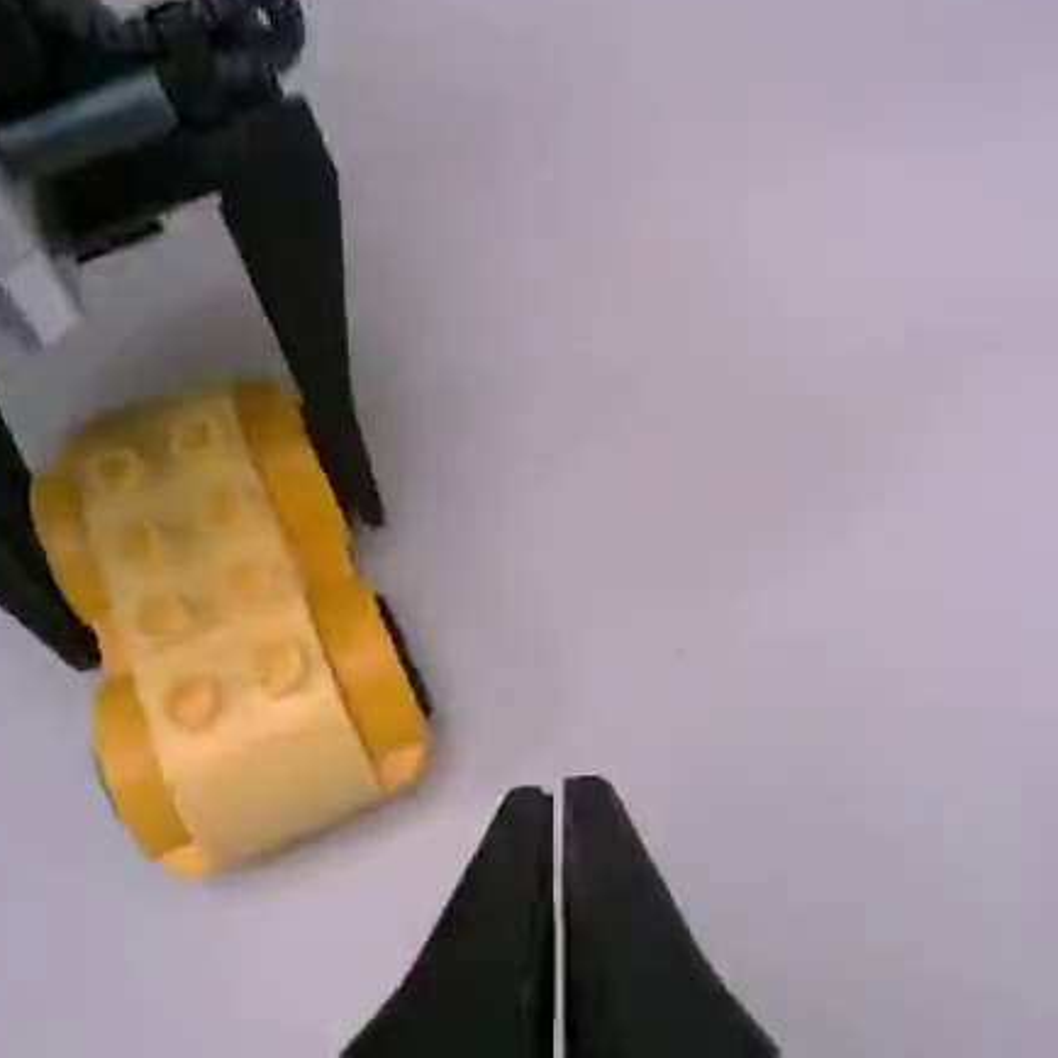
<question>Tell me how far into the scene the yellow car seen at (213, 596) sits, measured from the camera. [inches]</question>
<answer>Approximately 6.8 in</answer>
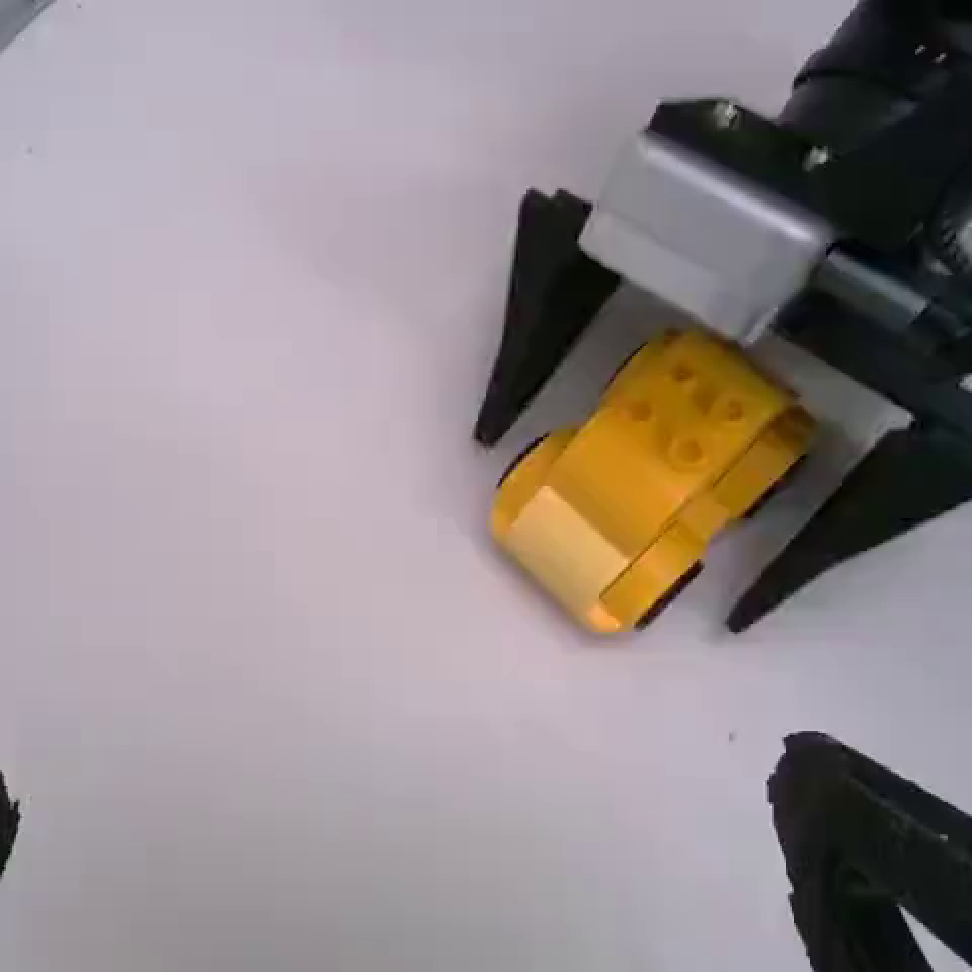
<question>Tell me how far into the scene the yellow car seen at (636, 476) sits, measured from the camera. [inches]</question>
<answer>Approximately 8.2 in</answer>
